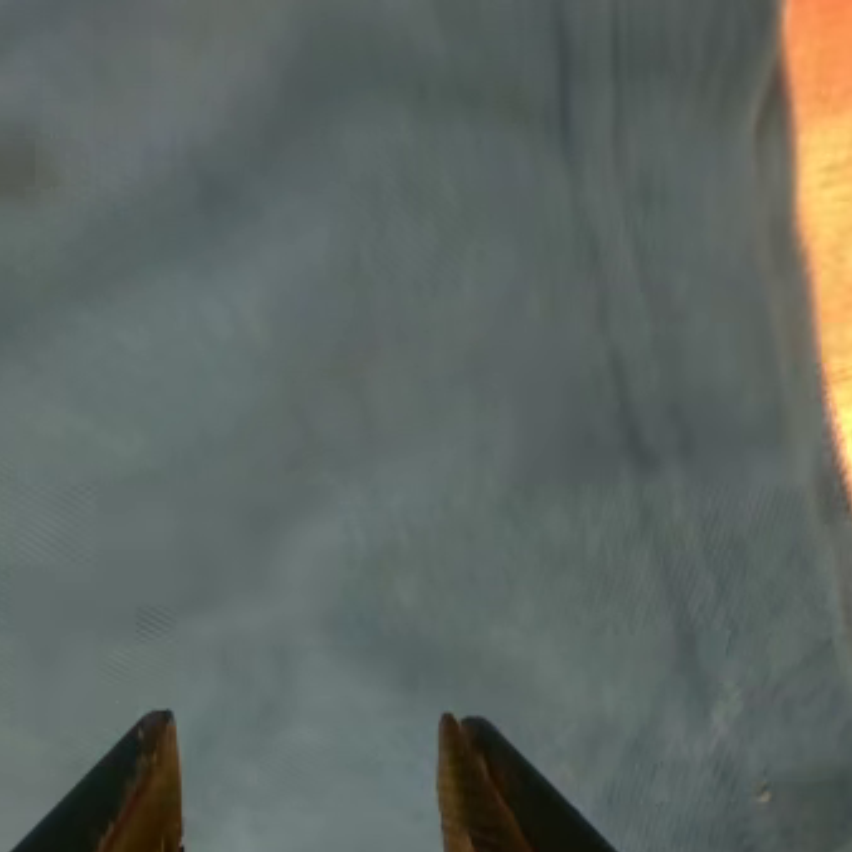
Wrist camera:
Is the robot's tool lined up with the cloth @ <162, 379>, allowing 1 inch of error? No
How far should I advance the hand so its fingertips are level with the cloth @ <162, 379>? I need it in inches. 1.8 inches
